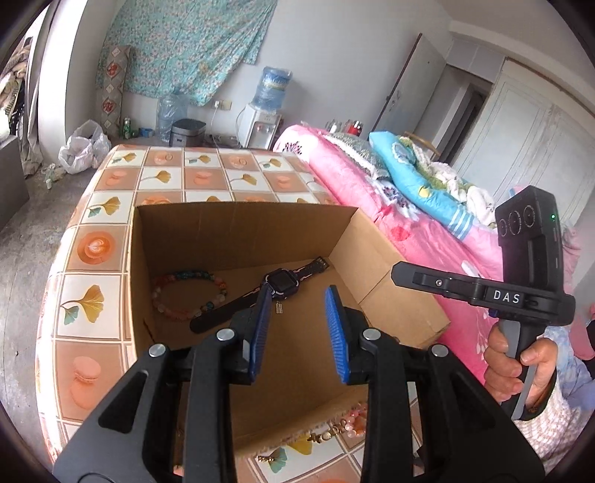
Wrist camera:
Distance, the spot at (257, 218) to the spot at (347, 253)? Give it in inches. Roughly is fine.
Straight line: 6 in.
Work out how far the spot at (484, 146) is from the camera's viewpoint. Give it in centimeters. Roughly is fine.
179 cm, roughly.
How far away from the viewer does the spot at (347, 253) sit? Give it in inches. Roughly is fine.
Looks like 14 in.
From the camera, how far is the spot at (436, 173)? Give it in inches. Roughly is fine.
Roughly 37 in from the viewpoint.
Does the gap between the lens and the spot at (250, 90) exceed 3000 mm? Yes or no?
no
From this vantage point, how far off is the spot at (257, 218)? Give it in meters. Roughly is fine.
Roughly 0.27 m from the viewpoint.
